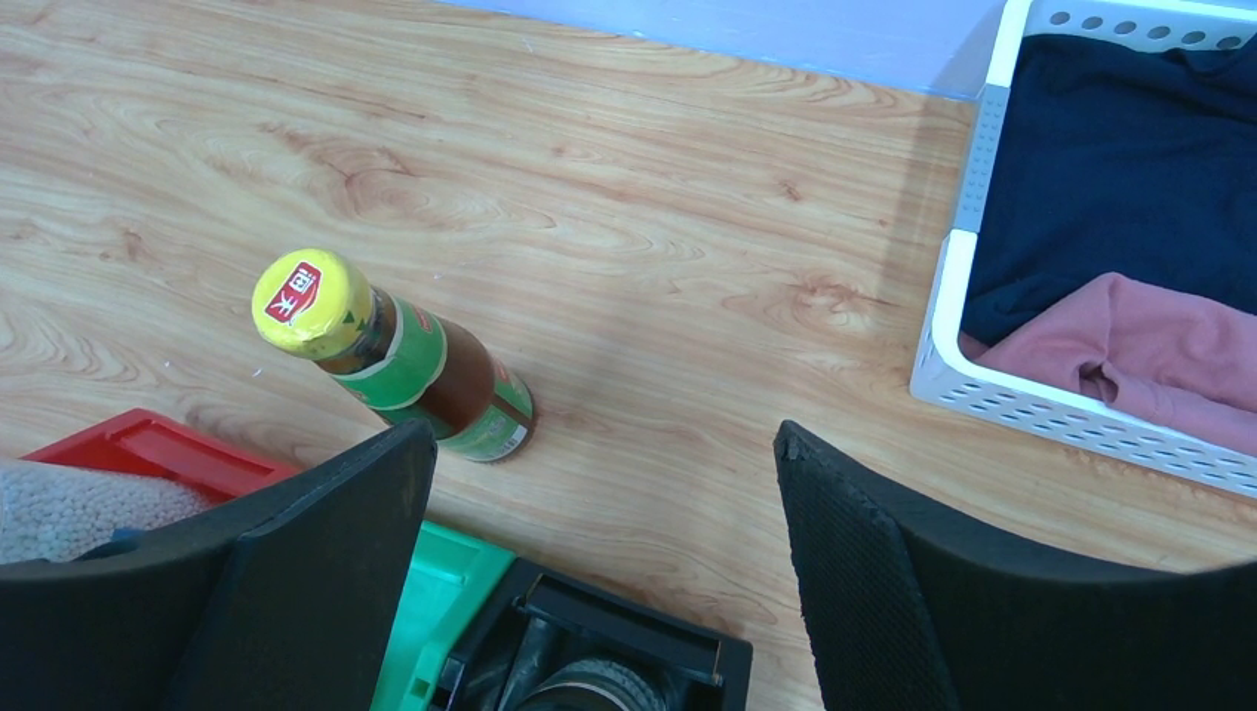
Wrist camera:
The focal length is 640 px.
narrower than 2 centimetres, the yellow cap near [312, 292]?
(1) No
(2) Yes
(1) No
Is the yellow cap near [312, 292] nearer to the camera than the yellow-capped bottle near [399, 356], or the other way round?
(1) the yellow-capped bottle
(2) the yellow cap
(2) the yellow cap
